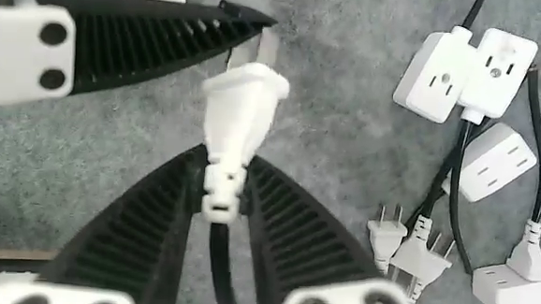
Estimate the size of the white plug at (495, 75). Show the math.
Real span ≈ 5.5 cm
Opposite edges: (475, 122), (513, 35)
Span in the image = sqrt((513 - 475)^2 + (122 - 35)^2) = 95 px
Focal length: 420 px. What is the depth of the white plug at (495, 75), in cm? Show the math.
Depth = focal length * real span / span in the image = 420 * 5.5 / 95 = 24.3 cm
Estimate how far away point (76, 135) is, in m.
0.242
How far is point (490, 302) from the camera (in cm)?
28.1
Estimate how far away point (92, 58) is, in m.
0.104
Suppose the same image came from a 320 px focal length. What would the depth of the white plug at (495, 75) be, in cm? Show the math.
Depth = focal length * real span / span in the image = 320 * 5.5 / 95 = 18.5 cm
